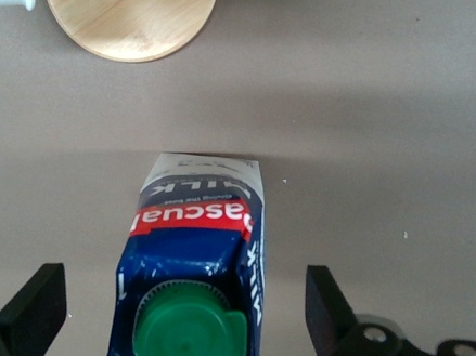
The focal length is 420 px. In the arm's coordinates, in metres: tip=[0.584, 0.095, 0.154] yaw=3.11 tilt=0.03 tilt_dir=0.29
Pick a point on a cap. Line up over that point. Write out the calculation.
Cap: pixel (187, 342)
Spot straight below the gripper: (185, 290)
Gap right in the image ≈ 0.005 m
Gap up in the image ≈ 0.003 m
Image right, in the arm's axes = (cos(yaw), sin(yaw)) = (cos(3.11), sin(3.11)) = (-1.000, 0.032)
Image up, in the arm's axes = (-sin(yaw), cos(yaw)) = (-0.032, -1.000)
Move = gap right × image right + gap up × image up = 0.005 × (-1.000, 0.032) + 0.003 × (-0.032, -1.000) = (-0.005, -0.003) m
New position = tip + move = (0.584, 0.095) + (-0.005, -0.003) = (0.579, 0.092) m
Distance to move = √((-0.005)² + (-0.003)²) = 0.006 m
Lined up already (within 0.02 m)? 0.006 < 0.02, so yes
